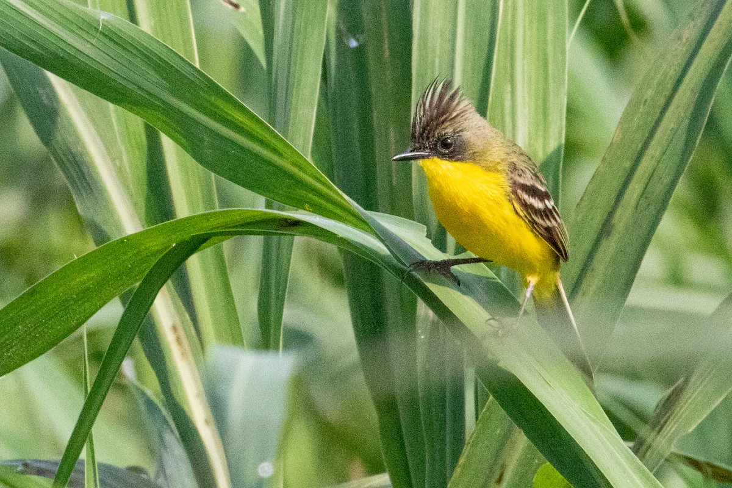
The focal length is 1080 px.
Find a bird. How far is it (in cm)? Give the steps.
Position in the image: (488, 197)
Endpoints: (422, 94), (589, 373)
Span in the image = √((589 - 422)² + (373 - 94)²) = 325 px
Physical span ≈ 9.4 cm
Distance from the camera = focal length · physical span / span in the image = 1080 · 9.4 / 325 = 31.2 cm
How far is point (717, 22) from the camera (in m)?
0.276
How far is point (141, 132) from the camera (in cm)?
29.6
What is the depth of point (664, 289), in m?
0.367
